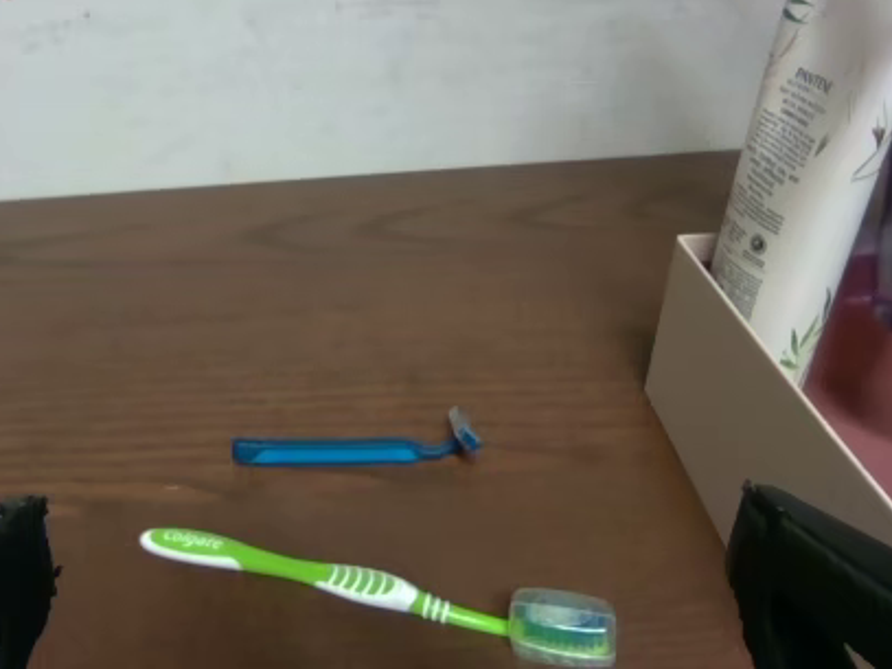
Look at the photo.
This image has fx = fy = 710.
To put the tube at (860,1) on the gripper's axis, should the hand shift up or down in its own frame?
Up.
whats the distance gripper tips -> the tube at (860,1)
Approx. 0.247m.
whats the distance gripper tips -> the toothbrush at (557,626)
Approx. 0.187m.
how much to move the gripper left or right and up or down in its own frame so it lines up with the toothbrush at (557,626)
0.064m to the right and 0.146m down.
